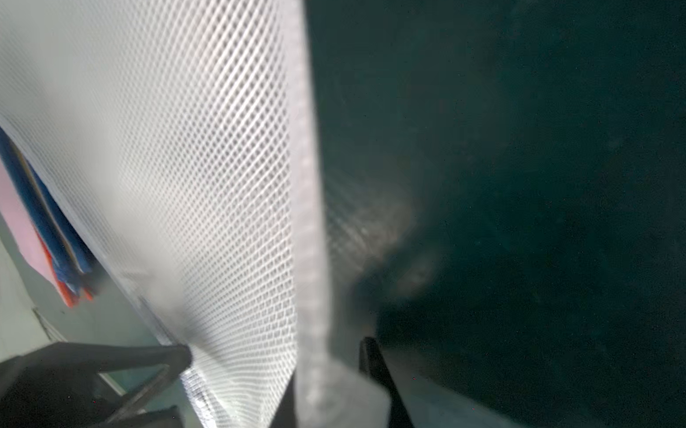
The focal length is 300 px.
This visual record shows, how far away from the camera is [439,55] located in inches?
2.57

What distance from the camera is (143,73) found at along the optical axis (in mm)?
94

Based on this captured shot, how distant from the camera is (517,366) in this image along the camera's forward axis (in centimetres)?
8.6

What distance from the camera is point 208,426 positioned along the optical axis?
21.9 centimetres

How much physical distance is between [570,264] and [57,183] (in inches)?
10.52

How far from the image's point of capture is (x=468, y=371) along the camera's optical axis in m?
0.095

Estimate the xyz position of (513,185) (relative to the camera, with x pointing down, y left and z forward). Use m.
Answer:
(-0.006, -0.038, 0.069)

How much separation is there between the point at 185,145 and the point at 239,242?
37 mm

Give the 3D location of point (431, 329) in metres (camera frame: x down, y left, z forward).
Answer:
(0.033, -0.027, 0.096)

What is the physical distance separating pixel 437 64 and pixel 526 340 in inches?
2.73

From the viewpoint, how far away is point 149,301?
183 mm

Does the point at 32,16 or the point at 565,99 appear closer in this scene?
the point at 565,99

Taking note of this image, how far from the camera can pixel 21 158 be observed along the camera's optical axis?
22.0 cm

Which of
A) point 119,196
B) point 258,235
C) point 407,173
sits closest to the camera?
point 407,173

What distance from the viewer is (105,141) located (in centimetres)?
12.4

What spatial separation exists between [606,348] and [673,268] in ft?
0.073

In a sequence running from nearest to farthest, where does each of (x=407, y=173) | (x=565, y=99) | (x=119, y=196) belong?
(x=565, y=99), (x=407, y=173), (x=119, y=196)

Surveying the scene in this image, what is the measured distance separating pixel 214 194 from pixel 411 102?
0.073m

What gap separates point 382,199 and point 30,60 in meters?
0.176

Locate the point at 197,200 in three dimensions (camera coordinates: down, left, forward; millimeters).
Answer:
(-5, 56, 110)

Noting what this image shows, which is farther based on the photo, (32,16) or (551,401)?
(32,16)

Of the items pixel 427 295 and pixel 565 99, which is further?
pixel 427 295

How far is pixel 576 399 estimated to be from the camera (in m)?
0.081
